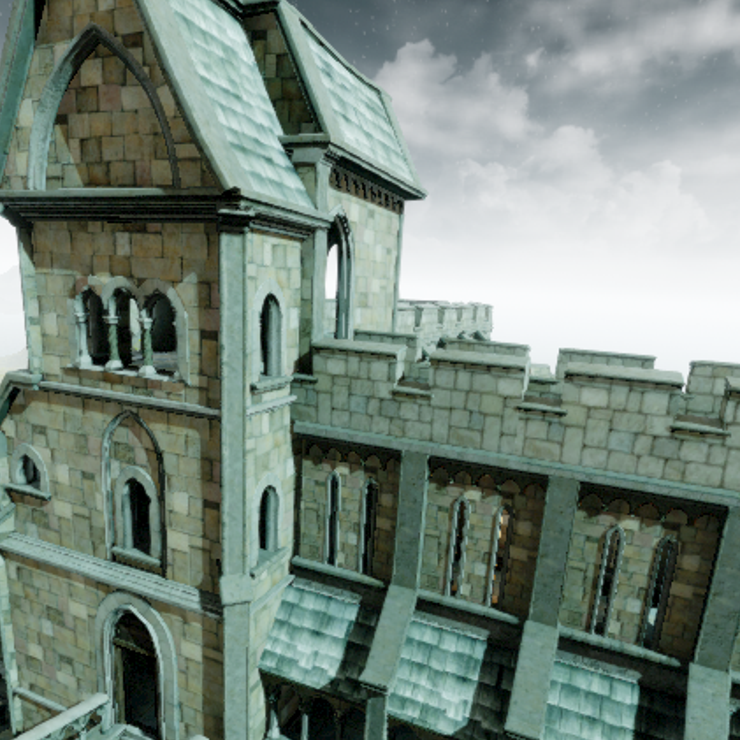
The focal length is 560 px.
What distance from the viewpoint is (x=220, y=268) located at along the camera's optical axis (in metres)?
11.0

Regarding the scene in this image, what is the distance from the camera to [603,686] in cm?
1118

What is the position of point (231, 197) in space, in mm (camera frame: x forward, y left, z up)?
(10440, 2476, 3005)

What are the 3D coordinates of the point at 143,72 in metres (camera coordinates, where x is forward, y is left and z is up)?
(10.93, 4.13, 5.33)

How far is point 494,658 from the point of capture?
473 inches

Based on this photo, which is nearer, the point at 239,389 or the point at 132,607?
the point at 239,389

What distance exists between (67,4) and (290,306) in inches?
271

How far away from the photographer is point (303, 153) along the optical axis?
43.0ft

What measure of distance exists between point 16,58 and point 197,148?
187 inches

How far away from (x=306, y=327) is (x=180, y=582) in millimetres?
6668

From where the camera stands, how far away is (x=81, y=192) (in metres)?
11.7

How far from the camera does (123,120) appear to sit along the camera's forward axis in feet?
38.2

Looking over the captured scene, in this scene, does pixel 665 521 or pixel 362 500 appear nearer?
pixel 665 521

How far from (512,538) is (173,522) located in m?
7.62

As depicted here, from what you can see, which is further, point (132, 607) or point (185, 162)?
point (132, 607)

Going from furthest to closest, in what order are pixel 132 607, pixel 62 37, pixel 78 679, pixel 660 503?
pixel 78 679 > pixel 132 607 > pixel 62 37 > pixel 660 503

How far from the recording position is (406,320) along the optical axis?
20766 mm

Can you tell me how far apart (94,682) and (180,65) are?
14457 mm

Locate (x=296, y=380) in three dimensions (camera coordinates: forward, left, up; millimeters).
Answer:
(13462, 1762, -308)

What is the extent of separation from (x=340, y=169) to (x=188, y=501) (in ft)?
29.1

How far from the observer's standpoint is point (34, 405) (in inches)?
543

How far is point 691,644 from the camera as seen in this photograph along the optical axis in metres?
10.8

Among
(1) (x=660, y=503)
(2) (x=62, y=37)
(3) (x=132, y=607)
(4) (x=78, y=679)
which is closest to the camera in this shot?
(1) (x=660, y=503)
